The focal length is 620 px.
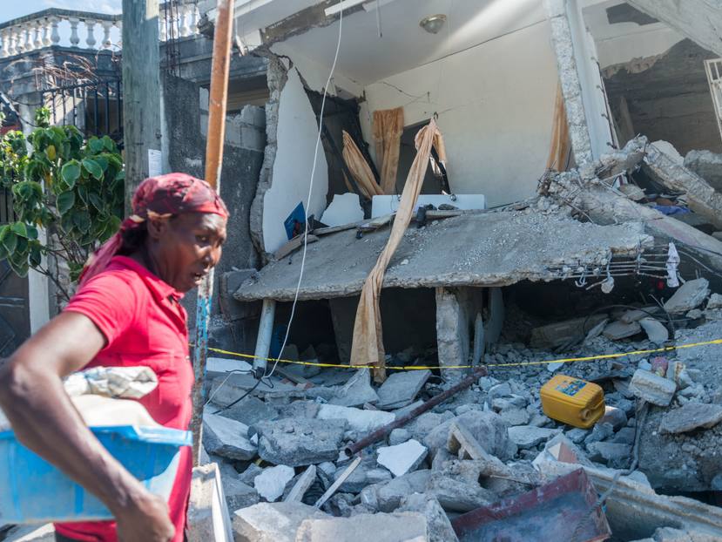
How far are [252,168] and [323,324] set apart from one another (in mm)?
2387

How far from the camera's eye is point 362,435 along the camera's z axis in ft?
15.5

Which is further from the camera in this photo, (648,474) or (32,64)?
(32,64)

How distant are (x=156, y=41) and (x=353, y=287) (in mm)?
3008

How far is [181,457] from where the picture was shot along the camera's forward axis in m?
1.72

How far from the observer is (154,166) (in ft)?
14.6

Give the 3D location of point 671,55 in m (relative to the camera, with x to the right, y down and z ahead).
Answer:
(5.02, -3.49, 9.95)

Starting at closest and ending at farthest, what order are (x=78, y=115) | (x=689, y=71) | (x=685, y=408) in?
(x=685, y=408)
(x=78, y=115)
(x=689, y=71)

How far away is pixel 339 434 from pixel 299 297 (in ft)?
8.10

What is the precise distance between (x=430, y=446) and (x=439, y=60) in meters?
7.72

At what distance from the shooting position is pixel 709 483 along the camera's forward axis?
345cm

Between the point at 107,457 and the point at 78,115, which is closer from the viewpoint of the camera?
the point at 107,457

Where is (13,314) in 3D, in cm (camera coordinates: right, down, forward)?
(-443, 55, 788)

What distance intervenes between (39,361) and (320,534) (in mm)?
1906

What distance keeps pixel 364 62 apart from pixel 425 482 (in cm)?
778

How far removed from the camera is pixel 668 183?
6.18m

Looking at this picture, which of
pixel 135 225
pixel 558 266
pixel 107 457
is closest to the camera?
pixel 107 457

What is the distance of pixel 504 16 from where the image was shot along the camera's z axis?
8717mm

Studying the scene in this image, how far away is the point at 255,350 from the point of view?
729 centimetres

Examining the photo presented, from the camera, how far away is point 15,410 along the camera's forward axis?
3.85ft

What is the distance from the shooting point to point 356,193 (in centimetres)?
951

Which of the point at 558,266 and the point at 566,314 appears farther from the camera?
the point at 566,314

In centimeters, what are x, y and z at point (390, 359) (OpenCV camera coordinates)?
(34, 102, 709)
